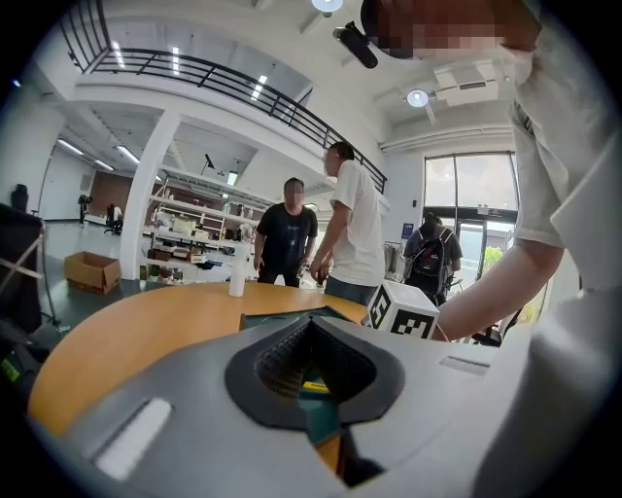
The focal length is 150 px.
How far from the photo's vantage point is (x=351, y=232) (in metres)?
0.839

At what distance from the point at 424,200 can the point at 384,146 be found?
214.3 cm

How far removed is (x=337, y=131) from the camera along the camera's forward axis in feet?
9.713

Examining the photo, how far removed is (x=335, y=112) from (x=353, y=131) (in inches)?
27.76

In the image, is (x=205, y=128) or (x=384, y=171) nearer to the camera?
(x=205, y=128)

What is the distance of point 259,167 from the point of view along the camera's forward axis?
2.856 m

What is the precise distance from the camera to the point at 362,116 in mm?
3141

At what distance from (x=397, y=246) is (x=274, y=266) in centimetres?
357.0

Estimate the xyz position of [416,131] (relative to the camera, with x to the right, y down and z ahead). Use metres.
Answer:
(3.182, -3.493, 3.176)

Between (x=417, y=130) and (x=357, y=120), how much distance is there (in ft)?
6.321

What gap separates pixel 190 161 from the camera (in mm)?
2748

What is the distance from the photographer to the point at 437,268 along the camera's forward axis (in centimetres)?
83.4

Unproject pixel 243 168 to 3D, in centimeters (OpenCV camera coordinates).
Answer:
(-163.7, -190.1, 312.9)

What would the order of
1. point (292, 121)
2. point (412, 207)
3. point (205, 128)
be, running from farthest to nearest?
1. point (412, 207)
2. point (292, 121)
3. point (205, 128)

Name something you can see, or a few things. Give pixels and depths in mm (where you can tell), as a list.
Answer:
- white bottle (236, 275): 503 mm
- cardboard carton (89, 272)

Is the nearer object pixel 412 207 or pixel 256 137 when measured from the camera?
pixel 256 137

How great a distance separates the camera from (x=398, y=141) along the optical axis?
343.1 cm

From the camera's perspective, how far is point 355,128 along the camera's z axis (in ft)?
10.717
